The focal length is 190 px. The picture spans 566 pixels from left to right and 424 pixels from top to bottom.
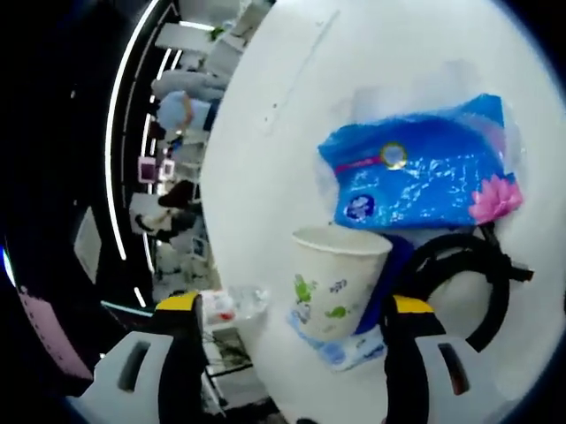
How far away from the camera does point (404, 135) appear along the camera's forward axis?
93 mm

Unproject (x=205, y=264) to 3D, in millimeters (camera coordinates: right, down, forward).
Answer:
(-1979, 1123, 3856)

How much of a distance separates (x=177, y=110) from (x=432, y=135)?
2370 mm

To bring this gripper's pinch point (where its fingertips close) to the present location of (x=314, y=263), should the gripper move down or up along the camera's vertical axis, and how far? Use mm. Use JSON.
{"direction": "up", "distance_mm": 25}

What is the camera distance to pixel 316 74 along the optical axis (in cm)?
22.3

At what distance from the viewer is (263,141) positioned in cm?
33.9

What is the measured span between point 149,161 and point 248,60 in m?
2.975

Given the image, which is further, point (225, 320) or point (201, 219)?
point (201, 219)

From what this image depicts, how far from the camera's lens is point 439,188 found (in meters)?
0.084

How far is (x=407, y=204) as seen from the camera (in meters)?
0.098

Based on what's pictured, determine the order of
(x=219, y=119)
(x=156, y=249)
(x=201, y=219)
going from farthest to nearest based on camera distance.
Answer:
(x=156, y=249) > (x=201, y=219) > (x=219, y=119)

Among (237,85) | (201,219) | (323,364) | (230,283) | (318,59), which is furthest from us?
(201,219)

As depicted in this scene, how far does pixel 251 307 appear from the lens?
0.945ft

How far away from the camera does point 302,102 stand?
0.814 feet

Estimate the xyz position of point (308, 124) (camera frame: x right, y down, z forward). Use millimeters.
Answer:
(22, -125, 237)

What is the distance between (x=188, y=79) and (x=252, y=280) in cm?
249.7

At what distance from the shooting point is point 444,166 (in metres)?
0.081

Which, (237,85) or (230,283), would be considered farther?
(237,85)

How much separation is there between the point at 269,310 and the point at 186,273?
4628 mm

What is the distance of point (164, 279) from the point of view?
163.97 inches

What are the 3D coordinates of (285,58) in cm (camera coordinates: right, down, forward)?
(-1.5, -33.6, 29.6)

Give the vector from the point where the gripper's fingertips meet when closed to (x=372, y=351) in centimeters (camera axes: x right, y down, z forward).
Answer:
(6.7, 7.7, 0.7)

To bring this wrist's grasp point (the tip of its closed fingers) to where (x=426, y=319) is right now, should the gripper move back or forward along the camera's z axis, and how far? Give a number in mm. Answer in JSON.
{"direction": "back", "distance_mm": 63}

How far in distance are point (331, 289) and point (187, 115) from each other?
237.9 cm

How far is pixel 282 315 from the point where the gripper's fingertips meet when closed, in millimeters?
179

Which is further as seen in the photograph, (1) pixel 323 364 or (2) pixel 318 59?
(2) pixel 318 59

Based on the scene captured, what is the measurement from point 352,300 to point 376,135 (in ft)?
0.345
